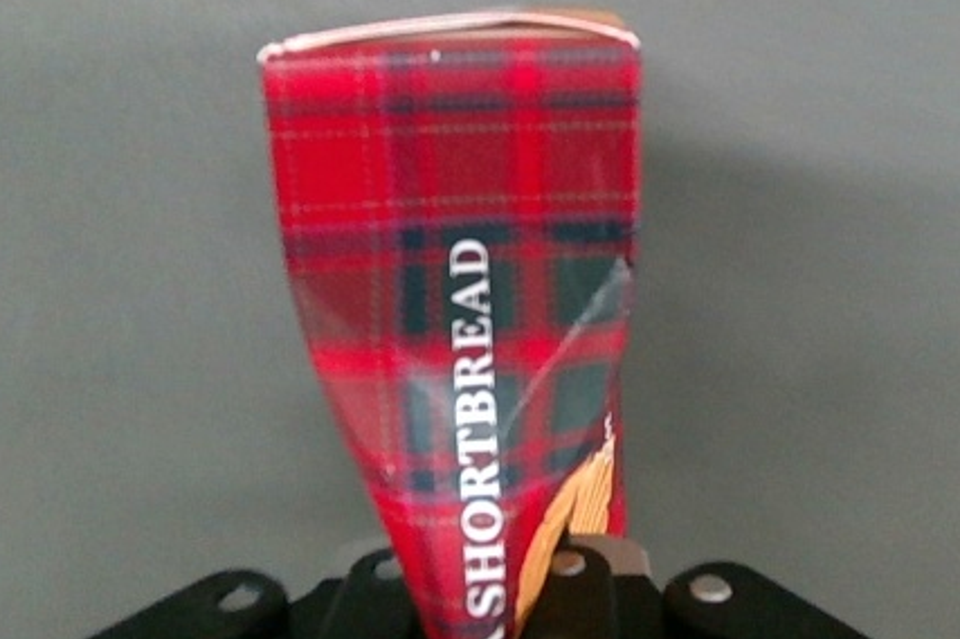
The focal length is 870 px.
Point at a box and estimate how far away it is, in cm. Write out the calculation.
Position in the image: (464, 286)
Opposite edges: (445, 17), (518, 631)
Span in the image = √((518 − 445)² + (631 − 17)²) = 618 px
Physical span ≈ 6.9 cm
Depth = focal length × physical span ÷ span in the image = 870 × 6.9 ÷ 618 = 9.7 cm
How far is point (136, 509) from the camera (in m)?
0.258
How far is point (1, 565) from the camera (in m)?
0.260
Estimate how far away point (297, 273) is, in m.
0.092
